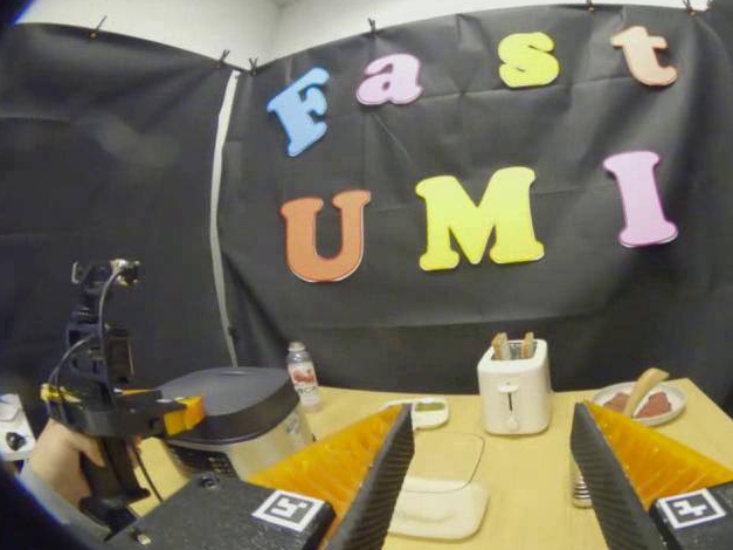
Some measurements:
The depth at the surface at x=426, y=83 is 109.1 cm.
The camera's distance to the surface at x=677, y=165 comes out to 73.6 cm.
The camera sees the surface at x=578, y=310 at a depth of 87.5 cm.
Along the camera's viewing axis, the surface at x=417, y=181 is 108.8 cm out.
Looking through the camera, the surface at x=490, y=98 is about 102.1 cm away.
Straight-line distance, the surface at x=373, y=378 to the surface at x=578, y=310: 63.3 cm.
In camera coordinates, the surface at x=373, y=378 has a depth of 110.2 cm.
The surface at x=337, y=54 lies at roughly 115.9 cm from the camera.
